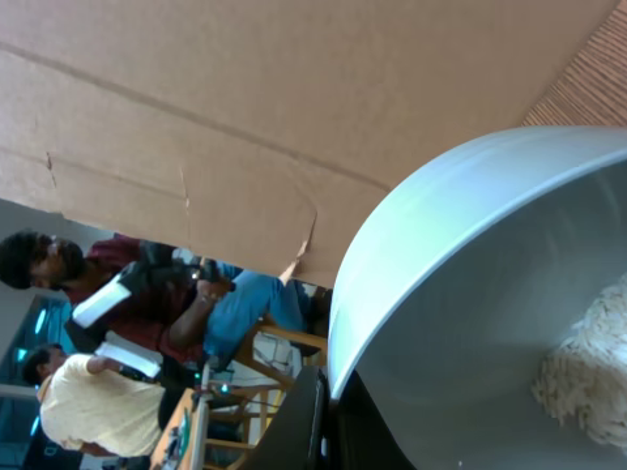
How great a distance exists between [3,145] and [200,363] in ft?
4.477

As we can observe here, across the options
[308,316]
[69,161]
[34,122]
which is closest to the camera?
[34,122]

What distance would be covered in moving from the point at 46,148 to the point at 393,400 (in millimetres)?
358

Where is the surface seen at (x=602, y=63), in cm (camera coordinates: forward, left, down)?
(29.0, -20.5, -12.2)

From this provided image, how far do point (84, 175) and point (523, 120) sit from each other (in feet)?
1.243

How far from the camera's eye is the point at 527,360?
0.130 m

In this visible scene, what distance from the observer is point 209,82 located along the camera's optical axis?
324 millimetres

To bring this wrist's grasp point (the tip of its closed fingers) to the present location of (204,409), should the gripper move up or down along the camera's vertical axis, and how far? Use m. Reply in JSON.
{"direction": "down", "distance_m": 0.549}

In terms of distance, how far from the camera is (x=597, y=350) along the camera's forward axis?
0.121 meters

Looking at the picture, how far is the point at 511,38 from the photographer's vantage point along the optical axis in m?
0.310

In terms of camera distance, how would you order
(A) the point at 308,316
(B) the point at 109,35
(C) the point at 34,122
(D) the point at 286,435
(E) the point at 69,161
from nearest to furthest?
(D) the point at 286,435
(B) the point at 109,35
(C) the point at 34,122
(E) the point at 69,161
(A) the point at 308,316

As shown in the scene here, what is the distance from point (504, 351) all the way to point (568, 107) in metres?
0.258

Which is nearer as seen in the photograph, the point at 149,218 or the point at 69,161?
the point at 69,161

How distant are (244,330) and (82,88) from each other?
1.520 metres

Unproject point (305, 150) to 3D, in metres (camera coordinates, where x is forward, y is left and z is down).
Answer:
(0.365, 0.007, -0.072)

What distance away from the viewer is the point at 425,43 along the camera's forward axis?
0.311m

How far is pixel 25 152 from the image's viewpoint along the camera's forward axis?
0.357 m

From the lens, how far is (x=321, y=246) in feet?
1.445

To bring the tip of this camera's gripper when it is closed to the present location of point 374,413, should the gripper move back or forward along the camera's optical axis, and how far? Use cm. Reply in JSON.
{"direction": "back", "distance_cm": 2.5}

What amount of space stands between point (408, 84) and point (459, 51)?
0.143 ft

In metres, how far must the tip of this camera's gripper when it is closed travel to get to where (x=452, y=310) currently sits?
0.047

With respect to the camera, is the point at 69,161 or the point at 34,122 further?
the point at 69,161

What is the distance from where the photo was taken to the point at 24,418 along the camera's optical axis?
351.3 cm

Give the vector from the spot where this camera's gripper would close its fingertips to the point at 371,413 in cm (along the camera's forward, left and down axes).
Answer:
(-2.5, -0.7, -0.4)

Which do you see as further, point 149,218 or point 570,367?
point 149,218

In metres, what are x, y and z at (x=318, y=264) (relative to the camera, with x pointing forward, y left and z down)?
(0.458, -0.005, 0.032)

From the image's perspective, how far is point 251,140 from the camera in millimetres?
356
